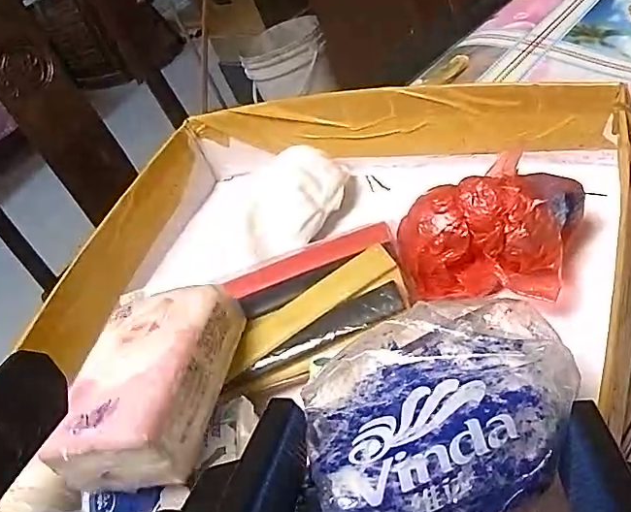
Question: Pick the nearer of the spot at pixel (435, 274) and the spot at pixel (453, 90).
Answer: the spot at pixel (435, 274)

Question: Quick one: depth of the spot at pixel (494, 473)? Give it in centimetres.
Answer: approximately 9.7 cm

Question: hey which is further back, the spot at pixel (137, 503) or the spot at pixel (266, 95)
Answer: the spot at pixel (266, 95)

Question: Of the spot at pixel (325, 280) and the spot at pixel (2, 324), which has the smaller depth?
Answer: the spot at pixel (325, 280)

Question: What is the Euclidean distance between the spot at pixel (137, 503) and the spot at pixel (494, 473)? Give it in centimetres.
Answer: approximately 12.8 cm

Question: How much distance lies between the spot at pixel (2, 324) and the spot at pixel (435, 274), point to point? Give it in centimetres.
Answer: approximately 238.3 cm

